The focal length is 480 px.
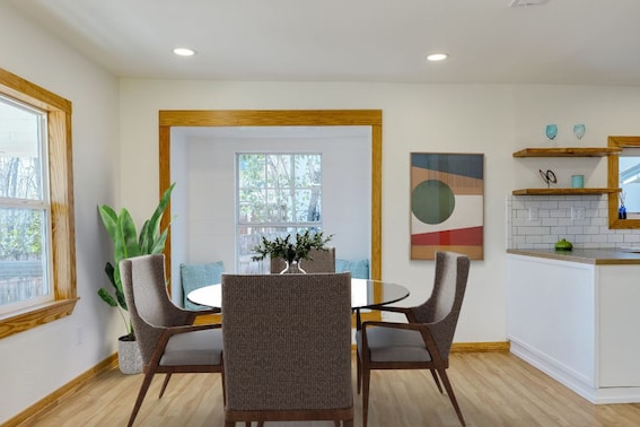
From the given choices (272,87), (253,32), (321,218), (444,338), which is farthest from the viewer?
(321,218)

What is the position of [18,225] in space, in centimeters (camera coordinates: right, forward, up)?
(-180, 291, -7)

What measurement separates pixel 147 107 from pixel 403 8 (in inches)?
95.1

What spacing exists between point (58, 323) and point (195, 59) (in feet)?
6.63

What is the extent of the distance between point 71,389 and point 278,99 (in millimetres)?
2634

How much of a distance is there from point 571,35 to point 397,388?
256 centimetres

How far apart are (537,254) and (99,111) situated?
3508mm

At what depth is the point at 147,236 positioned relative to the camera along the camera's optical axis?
3.62 m

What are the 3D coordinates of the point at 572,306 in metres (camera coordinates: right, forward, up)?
(1.66, 3.11, -0.61)

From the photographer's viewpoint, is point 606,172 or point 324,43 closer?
point 324,43

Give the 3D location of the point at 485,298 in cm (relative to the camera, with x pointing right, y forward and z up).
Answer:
(144, 413, -74)

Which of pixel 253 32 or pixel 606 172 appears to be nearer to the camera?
pixel 253 32

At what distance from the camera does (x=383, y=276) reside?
13.5 feet

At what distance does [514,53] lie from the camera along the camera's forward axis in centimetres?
337

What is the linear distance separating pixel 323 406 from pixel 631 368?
2138 millimetres

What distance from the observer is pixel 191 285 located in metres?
4.92

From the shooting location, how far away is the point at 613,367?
9.48ft

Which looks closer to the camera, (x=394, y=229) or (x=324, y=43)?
(x=324, y=43)

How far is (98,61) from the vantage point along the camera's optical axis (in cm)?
363

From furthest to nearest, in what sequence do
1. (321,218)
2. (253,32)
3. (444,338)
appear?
(321,218) → (253,32) → (444,338)

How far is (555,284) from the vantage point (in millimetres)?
3325

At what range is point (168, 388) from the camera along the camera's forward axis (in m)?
3.29

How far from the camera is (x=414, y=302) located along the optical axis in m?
4.10
